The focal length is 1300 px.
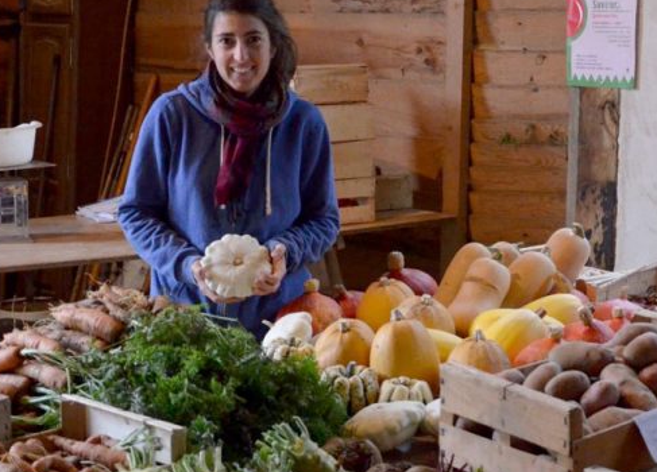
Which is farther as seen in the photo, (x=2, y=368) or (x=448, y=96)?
(x=448, y=96)

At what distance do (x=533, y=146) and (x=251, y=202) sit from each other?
7.25ft

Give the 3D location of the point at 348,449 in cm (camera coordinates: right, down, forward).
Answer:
(4, 42, 254)

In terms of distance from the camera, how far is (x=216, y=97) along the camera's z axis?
3755 millimetres

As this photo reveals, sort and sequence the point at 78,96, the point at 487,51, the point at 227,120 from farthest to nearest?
the point at 78,96
the point at 487,51
the point at 227,120

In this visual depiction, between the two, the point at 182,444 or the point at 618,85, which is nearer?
the point at 182,444

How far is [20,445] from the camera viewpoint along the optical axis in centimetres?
240

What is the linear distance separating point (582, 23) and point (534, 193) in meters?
0.95

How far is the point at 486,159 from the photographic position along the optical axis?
5.93 m

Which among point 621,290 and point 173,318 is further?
point 621,290

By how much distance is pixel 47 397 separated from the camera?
2.74m

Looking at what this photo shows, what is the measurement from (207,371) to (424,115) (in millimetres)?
3647

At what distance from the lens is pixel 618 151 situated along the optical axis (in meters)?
4.97

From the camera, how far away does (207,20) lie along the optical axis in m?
3.77

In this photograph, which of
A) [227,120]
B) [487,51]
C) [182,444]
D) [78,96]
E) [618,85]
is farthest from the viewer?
[78,96]

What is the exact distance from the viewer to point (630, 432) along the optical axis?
237 centimetres

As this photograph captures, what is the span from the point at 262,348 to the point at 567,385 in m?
0.75

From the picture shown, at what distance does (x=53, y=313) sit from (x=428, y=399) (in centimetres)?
95

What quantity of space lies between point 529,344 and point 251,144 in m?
1.11

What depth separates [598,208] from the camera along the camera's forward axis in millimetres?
5073

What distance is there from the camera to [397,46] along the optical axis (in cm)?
617

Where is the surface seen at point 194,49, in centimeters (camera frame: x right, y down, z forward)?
(-73, -103, 720)

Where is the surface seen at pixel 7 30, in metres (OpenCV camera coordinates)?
(-1.90, -1.21, 7.78)
